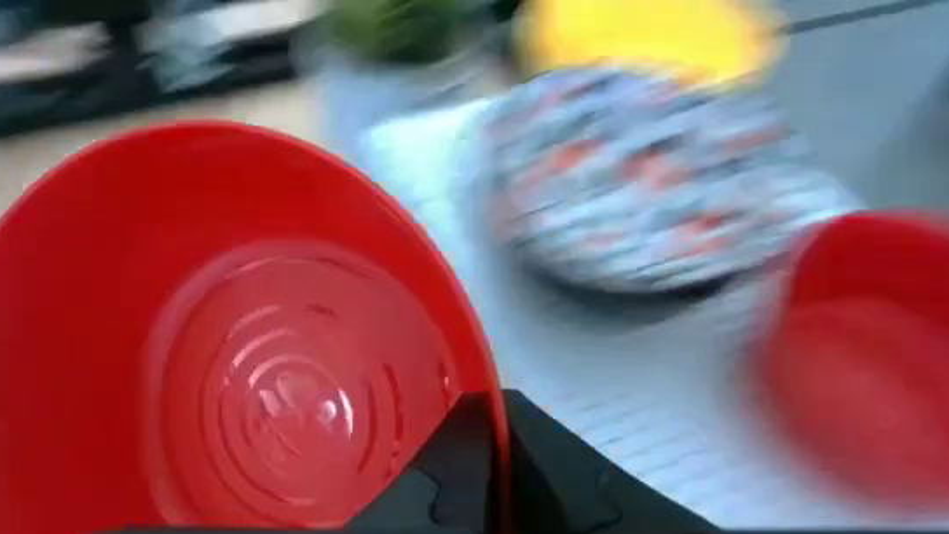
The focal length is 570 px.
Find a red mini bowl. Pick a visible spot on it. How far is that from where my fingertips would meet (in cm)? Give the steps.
Where the fingertips would meet: pixel (486, 415), depth ≈ 10.9 cm
Red mini bowl: pixel (871, 367), depth ≈ 23.3 cm
Forward = object depth - fingertip depth = 23.3 - 10.9 = 12.4 cm
Right of the fingertips ≈ 17.2 cm
Down from the fingertips ≈ 0.2 cm
Total distance = √(forward² + right² + down²) = √(12.4² + 17.2² + 0.2²) = 21.2 cm
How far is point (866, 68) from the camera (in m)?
1.936
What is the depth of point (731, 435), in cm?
22.4
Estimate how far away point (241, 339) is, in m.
0.143
